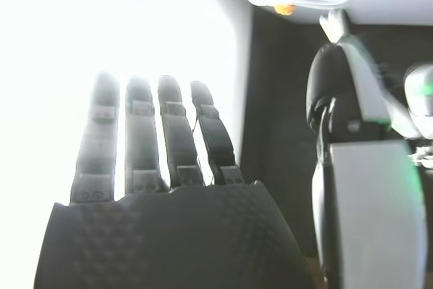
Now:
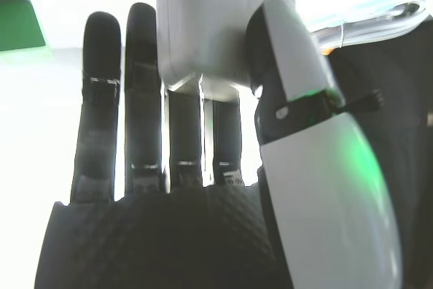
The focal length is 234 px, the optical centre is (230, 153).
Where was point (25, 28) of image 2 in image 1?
out of view
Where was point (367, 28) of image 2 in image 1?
out of view
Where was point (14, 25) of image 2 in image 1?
out of view
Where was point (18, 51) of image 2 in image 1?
out of view
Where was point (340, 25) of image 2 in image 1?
out of view
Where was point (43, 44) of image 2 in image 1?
out of view
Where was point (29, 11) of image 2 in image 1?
out of view
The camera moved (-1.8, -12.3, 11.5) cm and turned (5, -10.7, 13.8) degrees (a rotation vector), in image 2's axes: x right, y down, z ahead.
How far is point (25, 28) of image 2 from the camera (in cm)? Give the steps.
Match in image 1: out of view, so can't triangulate
Depth by eye: about 14.3 cm
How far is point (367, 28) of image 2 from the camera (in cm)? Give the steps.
Match in image 1: out of view, so can't triangulate
Depth by eye: about 27.2 cm
